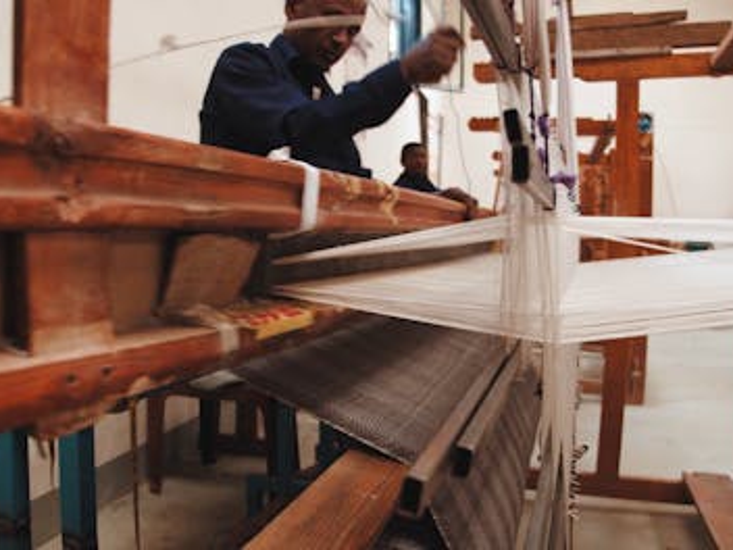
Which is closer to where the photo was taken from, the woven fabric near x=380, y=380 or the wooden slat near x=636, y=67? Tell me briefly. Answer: Should be the woven fabric.
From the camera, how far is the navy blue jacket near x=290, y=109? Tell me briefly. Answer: Depth: 1642 millimetres.
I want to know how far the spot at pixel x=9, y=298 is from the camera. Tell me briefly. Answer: I'd say 842 millimetres.
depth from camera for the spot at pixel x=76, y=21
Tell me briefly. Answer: Roughly 861 millimetres from the viewpoint.
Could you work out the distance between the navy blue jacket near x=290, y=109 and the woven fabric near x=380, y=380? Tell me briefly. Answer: Straight line: 641 millimetres.
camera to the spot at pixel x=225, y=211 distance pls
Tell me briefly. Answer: The camera is 1026 millimetres from the spot at pixel x=225, y=211.
